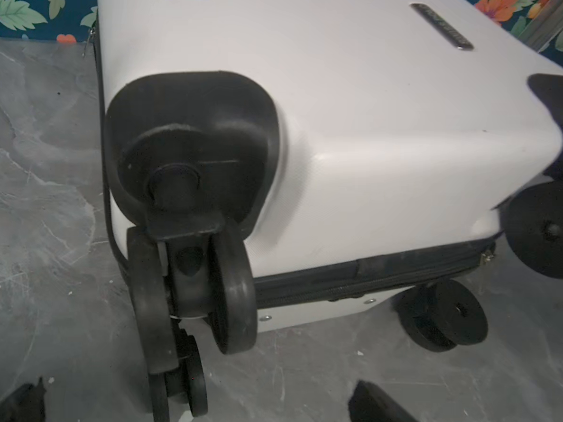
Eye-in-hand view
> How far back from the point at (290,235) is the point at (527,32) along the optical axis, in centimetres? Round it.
57 cm.
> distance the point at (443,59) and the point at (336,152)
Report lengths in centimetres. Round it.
11 cm.
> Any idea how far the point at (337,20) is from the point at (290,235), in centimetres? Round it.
13 cm.
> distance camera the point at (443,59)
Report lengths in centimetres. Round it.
21 cm.
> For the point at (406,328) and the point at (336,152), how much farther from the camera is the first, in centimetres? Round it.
22 cm.
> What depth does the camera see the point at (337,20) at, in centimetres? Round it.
21 cm.
